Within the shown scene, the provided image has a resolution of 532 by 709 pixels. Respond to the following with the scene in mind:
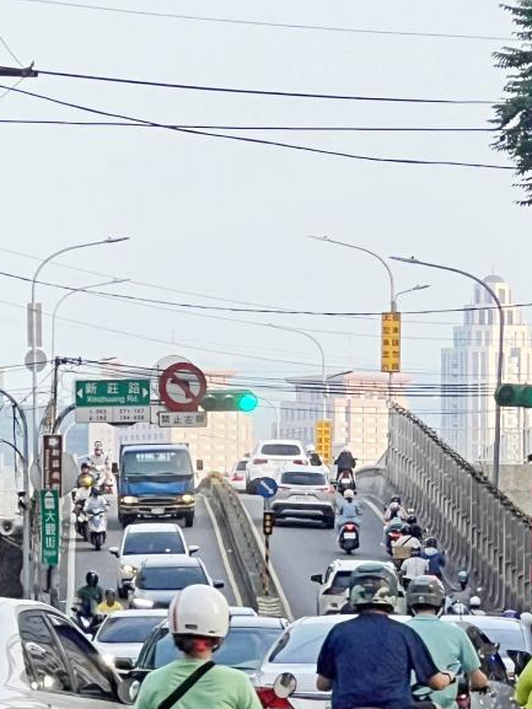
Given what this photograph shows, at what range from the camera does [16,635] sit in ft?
51.9

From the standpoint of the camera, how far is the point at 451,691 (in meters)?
21.0

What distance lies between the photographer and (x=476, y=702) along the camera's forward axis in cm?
2366

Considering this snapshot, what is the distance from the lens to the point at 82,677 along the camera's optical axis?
1674cm

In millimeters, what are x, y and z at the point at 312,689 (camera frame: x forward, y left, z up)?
(23292, -364, -2612)

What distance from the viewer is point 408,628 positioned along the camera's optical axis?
17545 millimetres

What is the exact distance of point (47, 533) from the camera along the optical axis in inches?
3047

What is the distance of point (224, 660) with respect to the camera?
28650 mm

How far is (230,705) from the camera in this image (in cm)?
1257

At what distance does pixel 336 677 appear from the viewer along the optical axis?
17.6 metres
